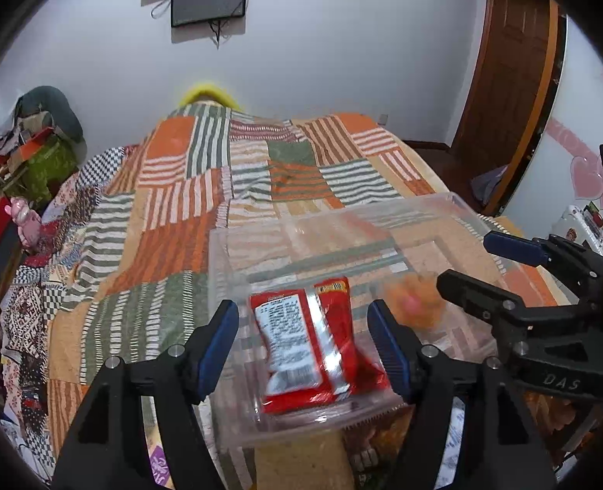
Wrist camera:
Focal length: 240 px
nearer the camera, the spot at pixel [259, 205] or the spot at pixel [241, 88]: the spot at pixel [259, 205]
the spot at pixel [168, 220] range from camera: 39 cm
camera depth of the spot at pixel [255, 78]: 113 cm
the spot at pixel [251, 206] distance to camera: 38 cm
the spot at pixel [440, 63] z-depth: 123 cm
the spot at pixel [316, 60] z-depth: 113 cm
